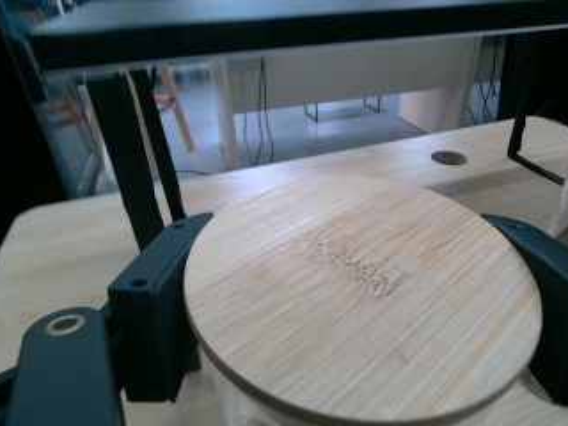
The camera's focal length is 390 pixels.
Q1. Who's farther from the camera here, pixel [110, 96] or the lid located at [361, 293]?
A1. pixel [110, 96]

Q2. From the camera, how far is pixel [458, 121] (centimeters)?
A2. 189.8cm

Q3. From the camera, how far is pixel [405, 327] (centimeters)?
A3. 6.4cm

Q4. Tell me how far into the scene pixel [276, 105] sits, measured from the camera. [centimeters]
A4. 161.8cm

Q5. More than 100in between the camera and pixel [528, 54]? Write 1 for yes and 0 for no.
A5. 0

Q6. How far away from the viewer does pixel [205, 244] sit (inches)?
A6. 3.3in

